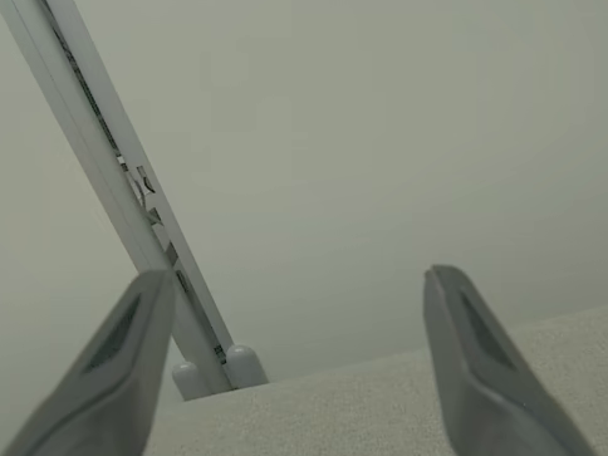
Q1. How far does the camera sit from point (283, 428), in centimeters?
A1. 42.8 cm

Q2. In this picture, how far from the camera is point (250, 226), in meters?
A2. 0.716 m

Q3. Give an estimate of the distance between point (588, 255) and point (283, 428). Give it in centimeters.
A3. 42.7 cm

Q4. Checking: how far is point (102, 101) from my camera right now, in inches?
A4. 26.4 in

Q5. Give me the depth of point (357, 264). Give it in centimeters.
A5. 72.2 cm

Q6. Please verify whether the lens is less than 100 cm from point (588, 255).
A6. yes

